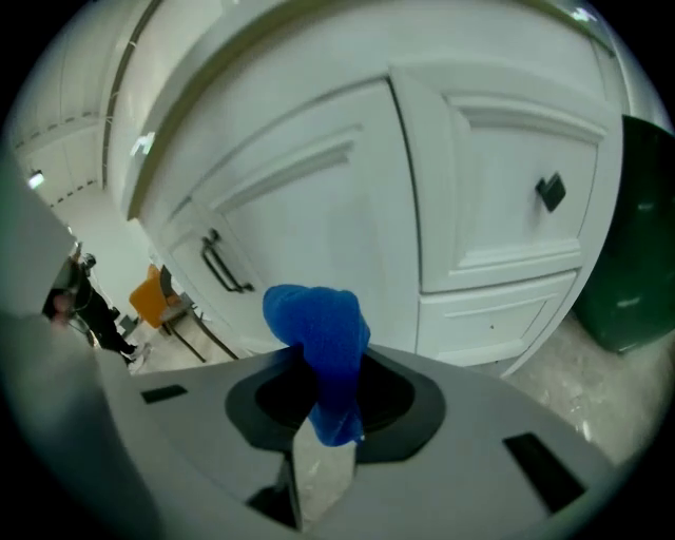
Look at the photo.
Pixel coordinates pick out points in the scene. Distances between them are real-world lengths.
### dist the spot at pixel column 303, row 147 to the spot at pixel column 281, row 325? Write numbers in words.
Fifteen centimetres

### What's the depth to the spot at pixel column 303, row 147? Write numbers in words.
Thirteen centimetres

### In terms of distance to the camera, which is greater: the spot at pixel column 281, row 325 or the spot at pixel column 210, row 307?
The spot at pixel column 210, row 307

